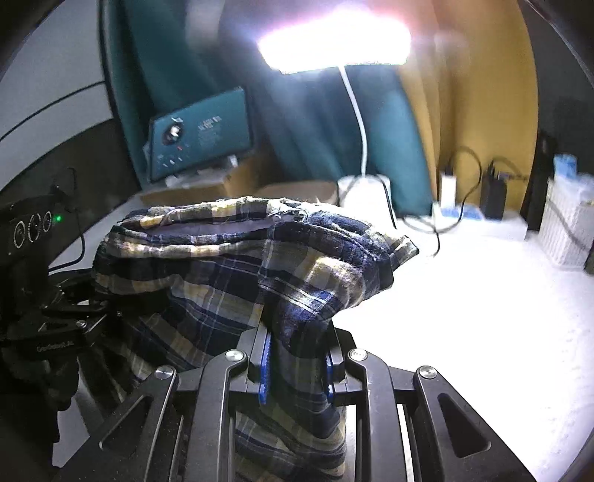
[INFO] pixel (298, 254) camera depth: 10.5 cm
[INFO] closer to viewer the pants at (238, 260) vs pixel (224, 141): the pants at (238, 260)
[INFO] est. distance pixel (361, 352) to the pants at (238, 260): 7.7 cm
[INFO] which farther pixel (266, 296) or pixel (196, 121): pixel (196, 121)
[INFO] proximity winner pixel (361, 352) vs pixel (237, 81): pixel (361, 352)
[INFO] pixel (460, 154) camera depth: 28.5 cm
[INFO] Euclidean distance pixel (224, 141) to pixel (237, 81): 15.2 cm
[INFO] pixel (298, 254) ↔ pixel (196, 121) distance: 46.0 cm
